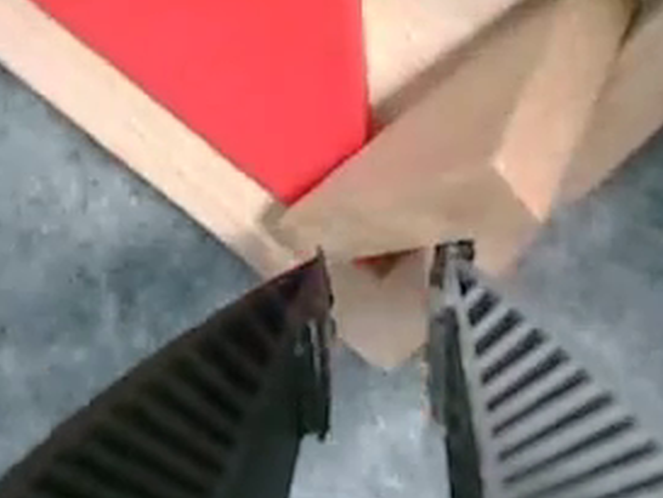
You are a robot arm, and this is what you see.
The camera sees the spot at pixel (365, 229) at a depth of twelve centimetres.
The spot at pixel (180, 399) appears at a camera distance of eleven centimetres.
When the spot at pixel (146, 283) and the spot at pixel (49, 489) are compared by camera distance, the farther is the spot at pixel (146, 283).
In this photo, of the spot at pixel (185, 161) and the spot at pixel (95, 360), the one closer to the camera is the spot at pixel (185, 161).
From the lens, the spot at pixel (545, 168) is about eleven centimetres away.
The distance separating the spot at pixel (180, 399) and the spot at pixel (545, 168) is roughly four centimetres.
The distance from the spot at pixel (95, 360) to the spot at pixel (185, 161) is four centimetres.
